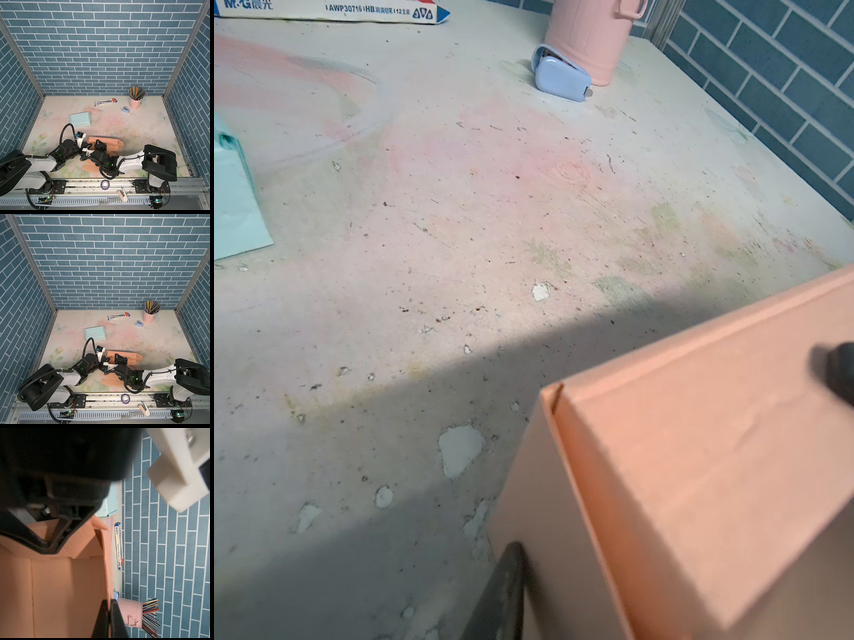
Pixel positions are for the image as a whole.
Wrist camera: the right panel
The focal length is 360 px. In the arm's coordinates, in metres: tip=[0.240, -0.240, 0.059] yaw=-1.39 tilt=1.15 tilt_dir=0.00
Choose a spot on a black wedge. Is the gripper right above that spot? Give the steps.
Black wedge: at (852, 371)
Going straight down, the gripper lands at: (559, 558)
Error right in the image ≈ 0.043 m
Error up in the image ≈ 0.027 m
Image right, in the arm's axes = (cos(yaw), sin(yaw)) = (cos(-1.39), sin(-1.39)) = (0.180, -0.984)
Image up, in the arm's axes = (-sin(yaw), cos(yaw)) = (0.984, 0.180)
Move = error right × image right + error up × image up = 0.043 × (0.180, -0.984) + 0.027 × (0.984, 0.180) = (0.034, -0.037) m
New position = tip + move = (0.240, -0.240) + (0.034, -0.037) = (0.274, -0.277) m
Length of the move = √(0.034² + (-0.037)²) = 0.050 m
Lined up (within 0.02 m)? 0.050 ≥ 0.02, so no
